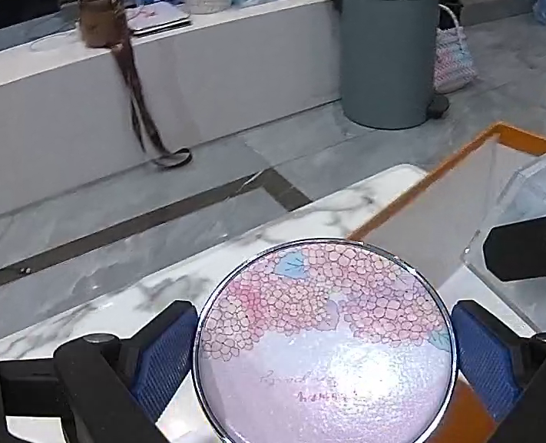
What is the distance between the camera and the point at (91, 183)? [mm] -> Approx. 1294 millimeters.
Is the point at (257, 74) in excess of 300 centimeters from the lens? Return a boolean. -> False
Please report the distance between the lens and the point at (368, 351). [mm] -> Approx. 134 millimeters.
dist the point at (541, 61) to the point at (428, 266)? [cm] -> Approx. 166.1 centimeters.
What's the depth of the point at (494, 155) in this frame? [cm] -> Approx. 37.7 centimeters.
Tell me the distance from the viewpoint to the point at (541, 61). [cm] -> Approx. 171.5 centimeters.
